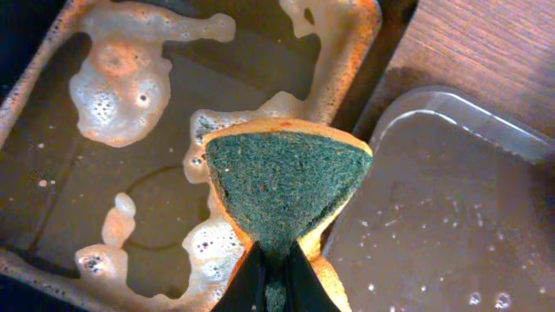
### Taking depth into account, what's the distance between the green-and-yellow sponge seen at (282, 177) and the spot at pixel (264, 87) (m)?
0.105 m

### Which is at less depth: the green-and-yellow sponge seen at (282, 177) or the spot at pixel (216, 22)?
The green-and-yellow sponge seen at (282, 177)

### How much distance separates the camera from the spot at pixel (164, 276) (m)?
0.171 m

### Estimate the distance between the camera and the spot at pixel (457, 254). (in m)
0.201 m

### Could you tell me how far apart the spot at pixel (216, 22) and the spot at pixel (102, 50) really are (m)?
0.070 m

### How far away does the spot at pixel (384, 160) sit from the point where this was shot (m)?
0.195 m

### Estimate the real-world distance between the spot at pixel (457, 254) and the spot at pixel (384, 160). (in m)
0.087 m

